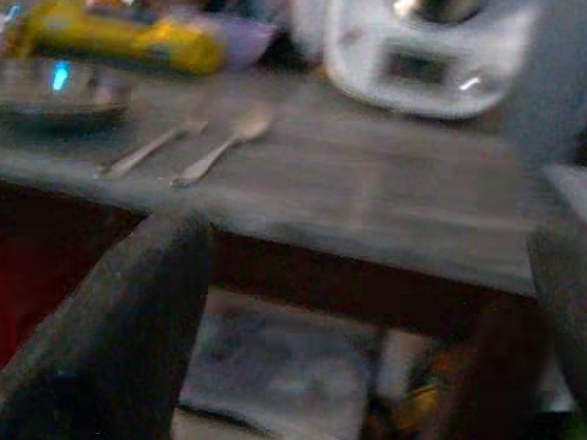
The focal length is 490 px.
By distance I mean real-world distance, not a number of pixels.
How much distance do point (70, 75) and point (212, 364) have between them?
55.0 cm

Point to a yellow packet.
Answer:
(119, 37)

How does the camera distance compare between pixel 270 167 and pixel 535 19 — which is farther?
pixel 535 19

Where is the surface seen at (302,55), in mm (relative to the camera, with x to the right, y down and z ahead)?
(17, -301, 886)

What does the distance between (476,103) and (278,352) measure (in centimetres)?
55.6

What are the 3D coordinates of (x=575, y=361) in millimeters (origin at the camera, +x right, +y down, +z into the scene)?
(48, 24, 81)

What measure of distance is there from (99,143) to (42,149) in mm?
46

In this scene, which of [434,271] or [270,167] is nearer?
[434,271]

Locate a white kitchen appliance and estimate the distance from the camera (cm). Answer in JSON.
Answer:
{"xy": [432, 12], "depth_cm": 65.6}

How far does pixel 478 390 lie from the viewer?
383 mm

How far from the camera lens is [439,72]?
2.179 feet

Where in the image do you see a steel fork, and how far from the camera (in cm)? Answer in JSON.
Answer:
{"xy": [149, 147], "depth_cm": 45.1}

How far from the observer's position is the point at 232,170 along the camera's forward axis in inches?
17.19

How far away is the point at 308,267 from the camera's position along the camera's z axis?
1.154ft

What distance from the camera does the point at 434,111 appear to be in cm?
65.5

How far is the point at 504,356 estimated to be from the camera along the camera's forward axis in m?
0.36

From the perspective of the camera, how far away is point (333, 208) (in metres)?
0.40

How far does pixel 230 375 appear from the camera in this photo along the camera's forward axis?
85.7cm

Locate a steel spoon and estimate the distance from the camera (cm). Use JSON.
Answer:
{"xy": [221, 147], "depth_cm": 47.5}

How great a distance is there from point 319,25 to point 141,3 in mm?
304

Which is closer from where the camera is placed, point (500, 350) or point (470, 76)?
point (500, 350)
